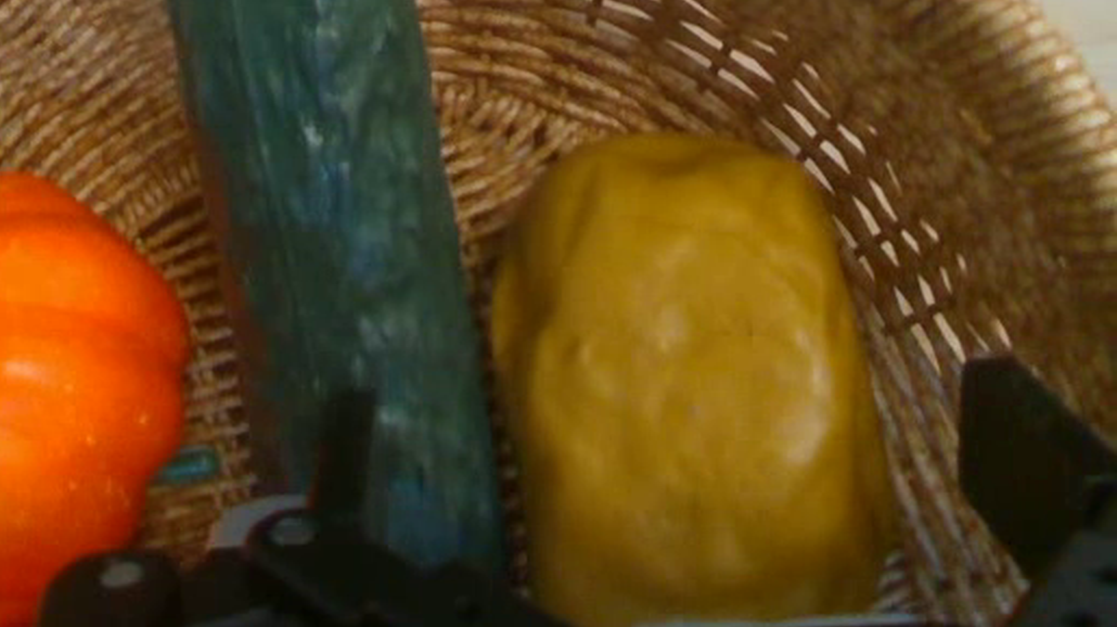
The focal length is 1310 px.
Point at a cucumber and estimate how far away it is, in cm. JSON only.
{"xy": [326, 144], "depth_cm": 18.5}
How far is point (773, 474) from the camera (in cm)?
18.6
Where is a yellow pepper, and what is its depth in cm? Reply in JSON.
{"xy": [684, 372], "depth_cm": 19.2}
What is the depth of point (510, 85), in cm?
26.0
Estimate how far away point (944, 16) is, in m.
0.182
